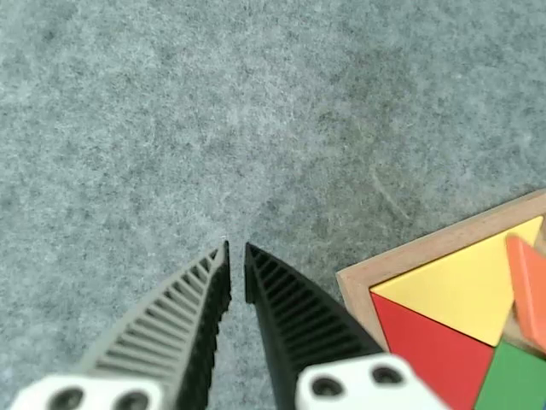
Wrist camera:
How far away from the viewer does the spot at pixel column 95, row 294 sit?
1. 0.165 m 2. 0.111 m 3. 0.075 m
1
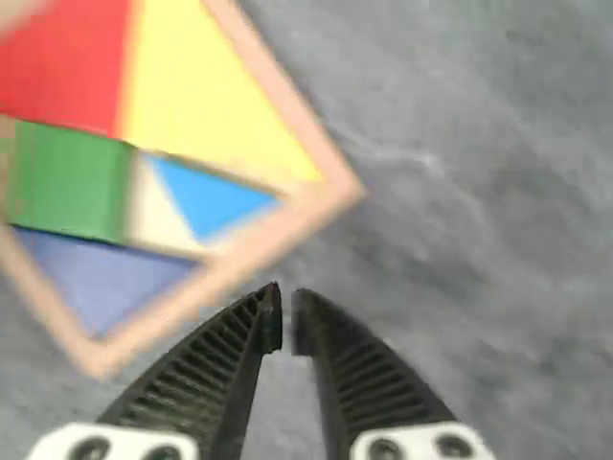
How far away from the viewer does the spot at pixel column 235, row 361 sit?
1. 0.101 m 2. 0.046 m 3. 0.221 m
1
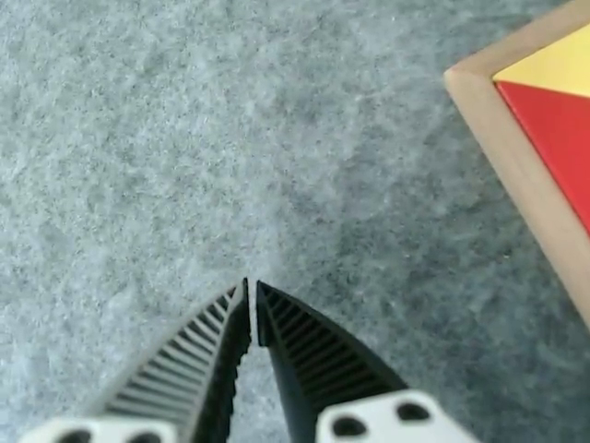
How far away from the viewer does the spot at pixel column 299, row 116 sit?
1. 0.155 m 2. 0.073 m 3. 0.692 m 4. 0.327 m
1
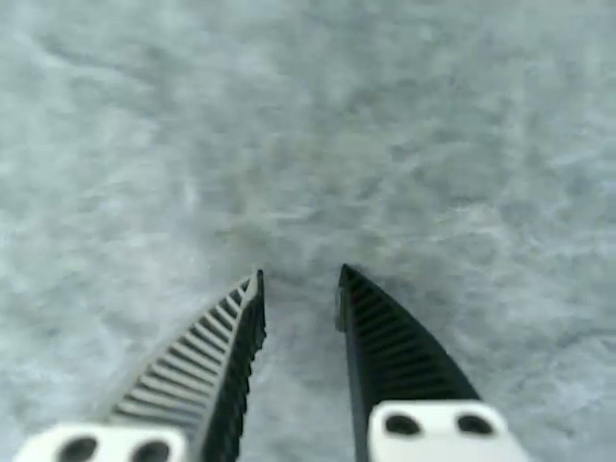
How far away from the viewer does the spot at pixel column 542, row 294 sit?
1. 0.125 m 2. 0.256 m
1
